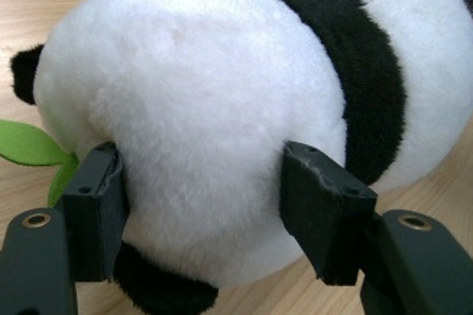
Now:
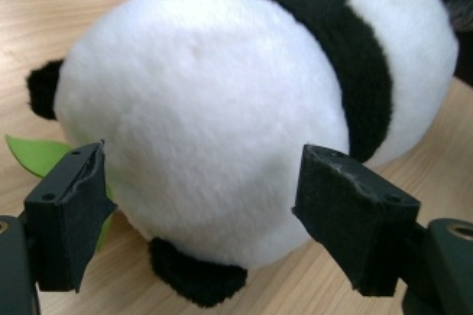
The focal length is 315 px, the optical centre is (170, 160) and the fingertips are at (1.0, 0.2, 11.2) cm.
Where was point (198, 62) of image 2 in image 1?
[176, 48]
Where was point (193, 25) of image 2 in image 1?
[178, 8]
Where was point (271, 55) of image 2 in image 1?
[263, 50]
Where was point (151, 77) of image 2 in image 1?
[120, 58]
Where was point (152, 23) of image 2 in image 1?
[135, 4]
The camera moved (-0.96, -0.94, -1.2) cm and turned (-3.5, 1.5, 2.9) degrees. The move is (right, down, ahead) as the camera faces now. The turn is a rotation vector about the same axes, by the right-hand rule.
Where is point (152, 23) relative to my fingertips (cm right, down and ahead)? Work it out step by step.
In image 1: (135, 4)
Lens distortion: small
Corrected for the turn = (135, 4) rotated by (3.5, -1.5, -2.9) degrees = (117, -19)
Disparity in y = -19 − 23 = -42 px
Pixels from centre = -19 − 160 = -179 px
Depth = (focal length × move down − pixels from centre × move ahead) / disparity = (315 × (-0.94) − (-179) × (-1.2)) / (-42) = (-296.1 − 214.8) / (-42) = -510.9 / (-42) = 12.2 cm
Right of the camera = (x − centre x) × depth / focal length = (152 − 170) × 12.2 / 315 = -0.7 cm
Down from the camera = (y − centre y) × depth / focal length = (23 − 160) × 12.2 / 315 = -5.3 cm
Offset = (right, down, depth) − fingertips = (-0.7, -5.3, 12.2) − (1.0, 0.2, 11.2) = (-1.7, -5.5, 1.0) cm
Is that point where the fingertips would close? no
